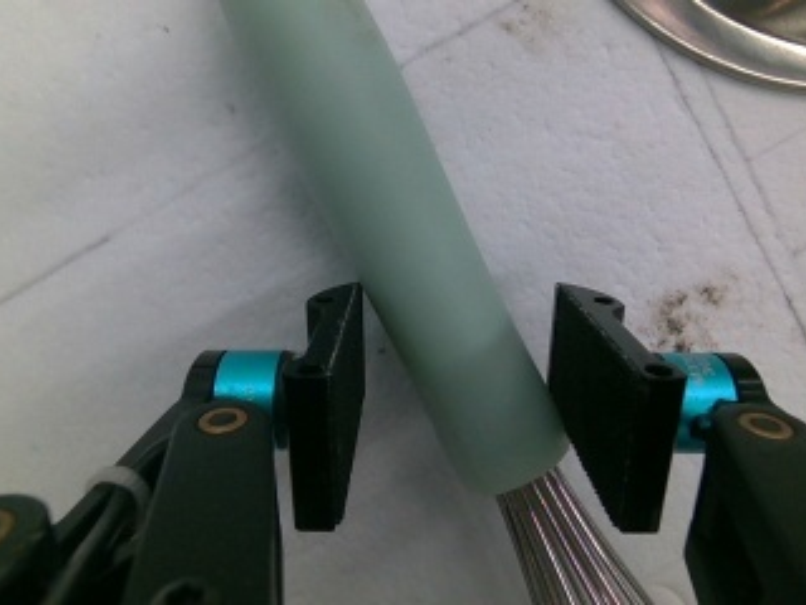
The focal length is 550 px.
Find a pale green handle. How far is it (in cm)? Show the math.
Pixel: (313, 44)
Edge pixels: (350, 253), (454, 201)
Span in pixels = √((454 - 350)² + (253 - 201)²) = 116 px
Real span ≈ 1.9 cm
Distance = focal length × real span / span in pixels = 550 × 1.9 / 116 = 9.0 cm
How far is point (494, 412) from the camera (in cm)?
8.8
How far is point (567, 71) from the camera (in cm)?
11.4
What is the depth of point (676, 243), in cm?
11.8
